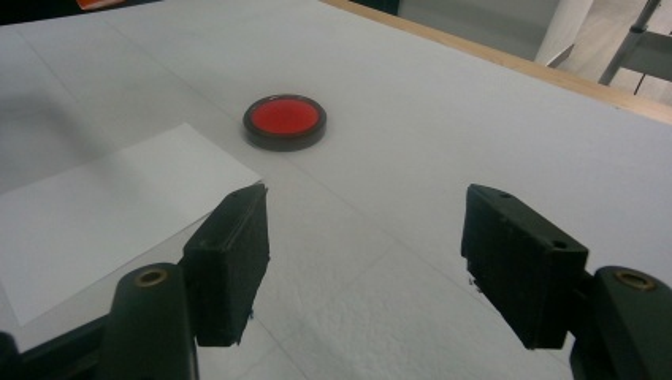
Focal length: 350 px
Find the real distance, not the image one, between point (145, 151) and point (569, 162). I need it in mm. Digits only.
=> 334
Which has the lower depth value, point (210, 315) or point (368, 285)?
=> point (210, 315)
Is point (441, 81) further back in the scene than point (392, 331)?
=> yes
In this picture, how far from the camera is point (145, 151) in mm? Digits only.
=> 265
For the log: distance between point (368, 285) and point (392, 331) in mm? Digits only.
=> 27
